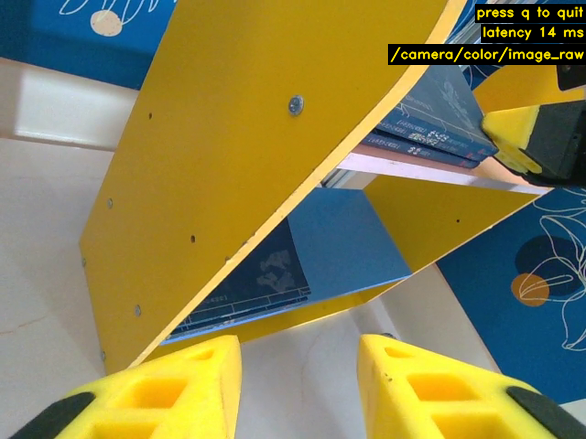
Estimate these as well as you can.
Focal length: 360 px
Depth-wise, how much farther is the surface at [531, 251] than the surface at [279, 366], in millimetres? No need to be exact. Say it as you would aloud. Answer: one hundred three millimetres
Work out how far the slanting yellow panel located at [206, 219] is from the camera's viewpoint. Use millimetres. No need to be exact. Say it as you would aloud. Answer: two hundred fifty-four millimetres
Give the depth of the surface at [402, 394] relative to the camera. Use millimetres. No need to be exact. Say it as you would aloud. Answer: sixty-two millimetres
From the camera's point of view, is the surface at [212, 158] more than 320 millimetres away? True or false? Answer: false
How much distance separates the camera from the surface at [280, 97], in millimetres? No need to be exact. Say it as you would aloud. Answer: one hundred ninety-seven millimetres
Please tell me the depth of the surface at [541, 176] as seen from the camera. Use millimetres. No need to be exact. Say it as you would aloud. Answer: three hundred six millimetres
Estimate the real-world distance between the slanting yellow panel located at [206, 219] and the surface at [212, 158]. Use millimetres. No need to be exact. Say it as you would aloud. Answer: forty-three millimetres
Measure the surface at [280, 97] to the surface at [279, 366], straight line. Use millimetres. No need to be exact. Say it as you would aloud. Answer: four hundred seventy-two millimetres
